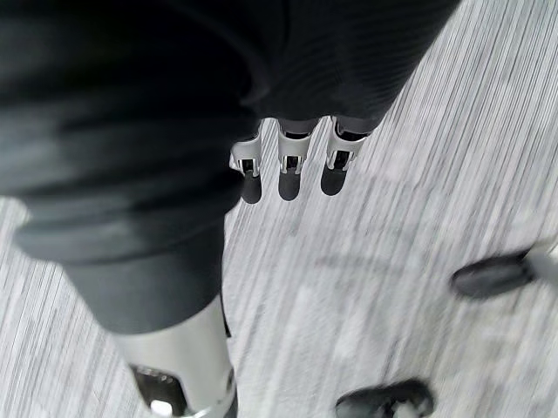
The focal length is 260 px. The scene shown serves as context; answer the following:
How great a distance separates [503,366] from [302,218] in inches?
17.76

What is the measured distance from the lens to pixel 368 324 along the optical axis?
52.5 centimetres

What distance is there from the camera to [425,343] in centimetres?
49.8

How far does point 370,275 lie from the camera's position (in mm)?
530

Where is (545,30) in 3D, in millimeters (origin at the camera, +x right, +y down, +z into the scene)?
(513, -356, 465)

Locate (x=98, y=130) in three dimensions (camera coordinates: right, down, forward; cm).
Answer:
(-3.0, -1.5, 4.5)

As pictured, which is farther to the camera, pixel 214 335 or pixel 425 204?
pixel 425 204

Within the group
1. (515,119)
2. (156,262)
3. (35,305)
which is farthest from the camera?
(35,305)

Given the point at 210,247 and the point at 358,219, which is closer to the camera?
the point at 210,247

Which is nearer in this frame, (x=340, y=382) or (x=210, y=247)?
(x=210, y=247)

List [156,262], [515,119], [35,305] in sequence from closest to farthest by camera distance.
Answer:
[156,262], [515,119], [35,305]

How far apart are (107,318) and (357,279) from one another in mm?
526

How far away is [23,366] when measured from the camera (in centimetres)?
88.4

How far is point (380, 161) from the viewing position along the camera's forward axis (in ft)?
1.766

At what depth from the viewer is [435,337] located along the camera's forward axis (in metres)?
0.494

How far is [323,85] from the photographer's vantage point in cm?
7.8

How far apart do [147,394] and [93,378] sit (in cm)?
91.9

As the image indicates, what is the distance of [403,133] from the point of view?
1.740ft

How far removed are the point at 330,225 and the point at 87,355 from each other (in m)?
0.792

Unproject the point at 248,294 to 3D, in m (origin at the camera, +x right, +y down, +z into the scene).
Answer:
(-0.051, 0.171, 0.601)

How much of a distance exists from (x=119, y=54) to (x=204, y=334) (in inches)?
2.57

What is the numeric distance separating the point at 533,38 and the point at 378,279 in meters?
0.538

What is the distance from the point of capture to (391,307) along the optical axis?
0.517m
